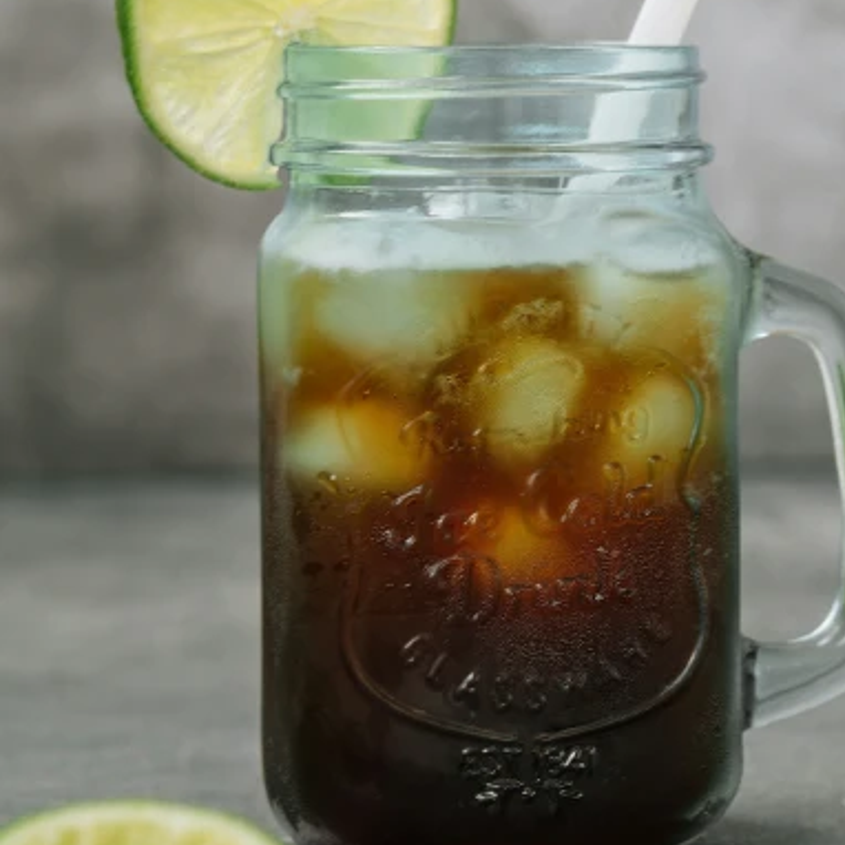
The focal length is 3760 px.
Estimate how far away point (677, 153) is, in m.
0.605
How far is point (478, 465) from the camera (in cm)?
58.9
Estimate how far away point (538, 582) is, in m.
0.590
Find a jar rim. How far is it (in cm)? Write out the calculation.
Pixel: (489, 109)
Edge pixels: (286, 109), (693, 105)
Size in the image = √((693 - 286)² + (109 - 105)²) = 407 px
True size ≈ 6.4 cm
Depth = focal length · true size / size in the image = 3760 · 6.4 / 407 = 59.1 cm
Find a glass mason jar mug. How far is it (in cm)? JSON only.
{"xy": [527, 463], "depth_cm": 59.0}
